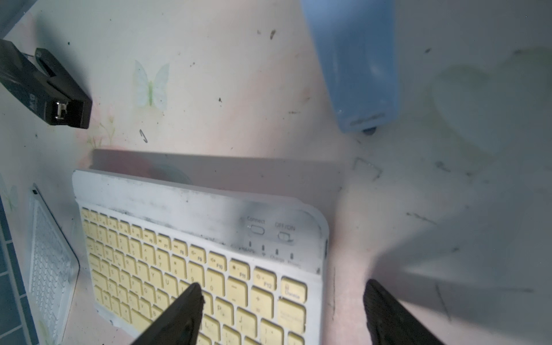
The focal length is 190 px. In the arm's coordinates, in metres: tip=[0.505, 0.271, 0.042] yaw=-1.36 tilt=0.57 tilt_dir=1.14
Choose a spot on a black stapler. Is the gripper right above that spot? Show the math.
Black stapler: pixel (50, 94)
Going straight down, the gripper lands at: (285, 280)
Error right in the image ≈ -0.223 m
Error up in the image ≈ 0.107 m
Image right, in the arm's axes = (cos(yaw), sin(yaw)) = (cos(-1.36), sin(-1.36)) = (0.209, -0.978)
Image up, in the arm's axes = (-sin(yaw), cos(yaw)) = (0.978, 0.209)
Move = error right × image right + error up × image up = -0.223 × (0.209, -0.978) + 0.107 × (0.978, 0.209) = (0.058, 0.240) m
New position = tip + move = (0.505, 0.271) + (0.058, 0.240) = (0.563, 0.511) m
Length of the move = √(0.058² + 0.240²) = 0.247 m
Lined up (within 0.02 m)? 0.247 ≥ 0.02, so no
